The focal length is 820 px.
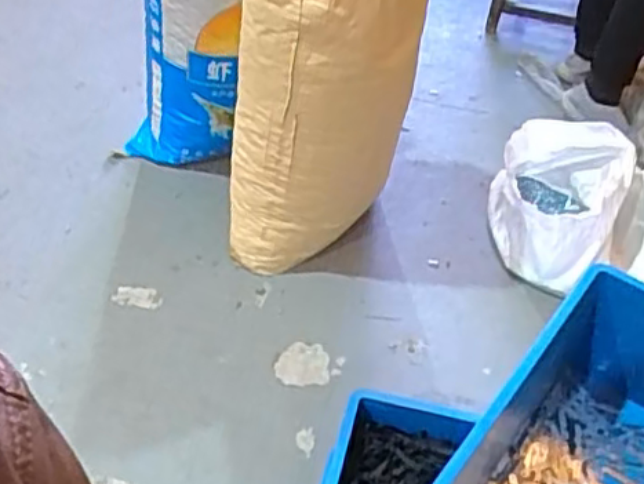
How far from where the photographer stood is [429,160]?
81.61 inches

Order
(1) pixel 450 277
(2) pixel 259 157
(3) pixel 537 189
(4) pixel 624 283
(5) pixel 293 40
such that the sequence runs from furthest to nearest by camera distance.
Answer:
(3) pixel 537 189 > (1) pixel 450 277 > (2) pixel 259 157 > (5) pixel 293 40 > (4) pixel 624 283

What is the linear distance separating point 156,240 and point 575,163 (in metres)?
0.954

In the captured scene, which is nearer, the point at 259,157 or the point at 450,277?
the point at 259,157

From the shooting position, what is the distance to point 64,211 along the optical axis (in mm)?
1900

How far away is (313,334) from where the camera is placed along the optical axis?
161.2 centimetres

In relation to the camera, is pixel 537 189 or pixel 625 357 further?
pixel 537 189

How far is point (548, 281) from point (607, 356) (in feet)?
1.667

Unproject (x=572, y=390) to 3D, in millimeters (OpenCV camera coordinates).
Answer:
(374, 221, 1244)

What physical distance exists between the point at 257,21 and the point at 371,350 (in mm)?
653

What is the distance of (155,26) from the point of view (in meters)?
1.728

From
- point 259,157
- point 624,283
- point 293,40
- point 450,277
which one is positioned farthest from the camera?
point 450,277

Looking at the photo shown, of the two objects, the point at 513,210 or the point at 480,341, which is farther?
the point at 513,210

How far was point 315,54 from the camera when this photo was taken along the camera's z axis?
1355 millimetres

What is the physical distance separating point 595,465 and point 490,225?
76.0 centimetres

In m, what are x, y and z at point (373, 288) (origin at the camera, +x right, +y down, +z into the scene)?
(0.104, 0.095, 1.690)

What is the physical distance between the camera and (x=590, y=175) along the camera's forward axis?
1849 mm

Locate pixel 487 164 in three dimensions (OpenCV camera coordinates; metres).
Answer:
(0.421, -0.198, 2.083)

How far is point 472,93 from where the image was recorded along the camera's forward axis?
91.92 inches

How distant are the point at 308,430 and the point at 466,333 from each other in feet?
1.300

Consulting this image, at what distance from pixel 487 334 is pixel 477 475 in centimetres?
52.8

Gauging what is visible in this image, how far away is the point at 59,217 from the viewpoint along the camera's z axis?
1891mm

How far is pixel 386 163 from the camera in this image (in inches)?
59.11
